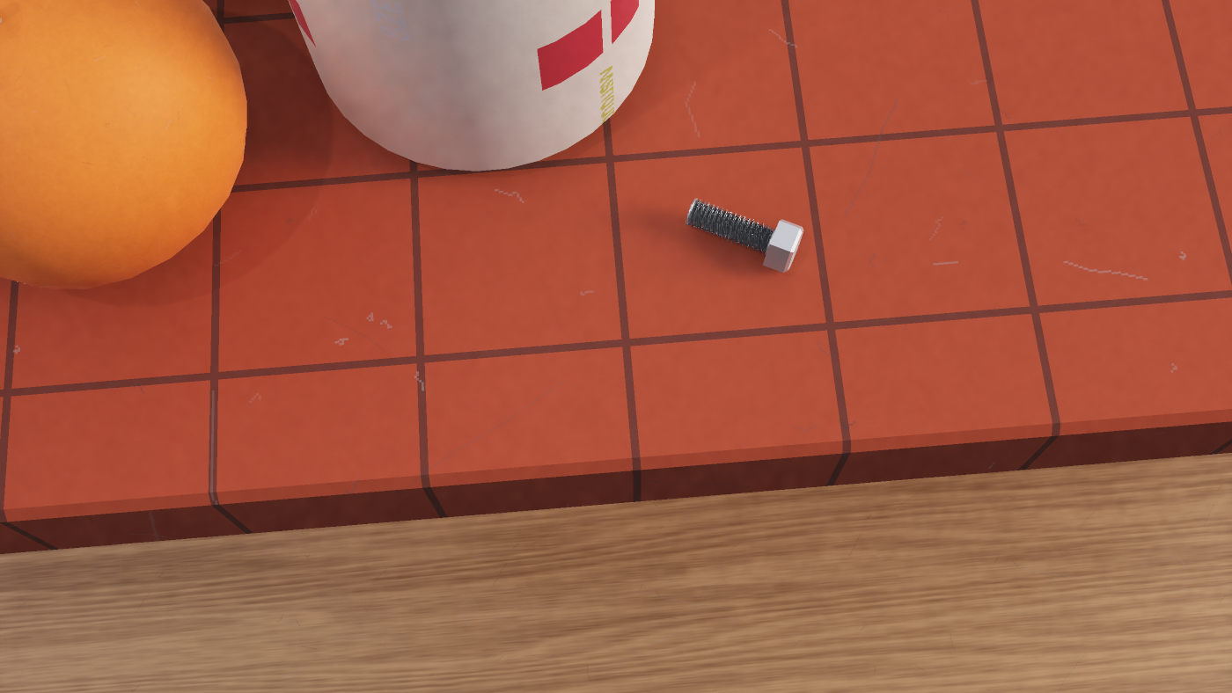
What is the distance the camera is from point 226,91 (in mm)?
258

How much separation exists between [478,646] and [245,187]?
2.037ft

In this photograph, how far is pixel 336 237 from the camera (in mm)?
288

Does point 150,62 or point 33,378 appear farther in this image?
point 33,378

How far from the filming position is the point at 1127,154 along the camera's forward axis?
292mm

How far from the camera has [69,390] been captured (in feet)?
0.91

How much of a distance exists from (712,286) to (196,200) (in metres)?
0.10

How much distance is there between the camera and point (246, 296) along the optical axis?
0.933 ft

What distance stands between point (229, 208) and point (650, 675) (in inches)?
24.71

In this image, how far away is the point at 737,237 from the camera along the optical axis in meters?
0.28

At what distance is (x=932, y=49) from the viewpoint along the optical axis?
0.30m

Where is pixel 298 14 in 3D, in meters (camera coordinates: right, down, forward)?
(-0.059, -0.061, 0.261)

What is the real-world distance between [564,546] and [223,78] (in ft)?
2.17

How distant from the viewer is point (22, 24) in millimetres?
235

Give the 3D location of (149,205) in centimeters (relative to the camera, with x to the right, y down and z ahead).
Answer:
(-8.2, -2.5, 24.8)

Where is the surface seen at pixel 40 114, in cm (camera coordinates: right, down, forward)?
(-9.5, -3.8, 23.4)

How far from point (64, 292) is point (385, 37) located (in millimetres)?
94

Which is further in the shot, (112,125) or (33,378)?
(33,378)

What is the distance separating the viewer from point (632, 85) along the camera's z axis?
291 millimetres

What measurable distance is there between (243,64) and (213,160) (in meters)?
0.05
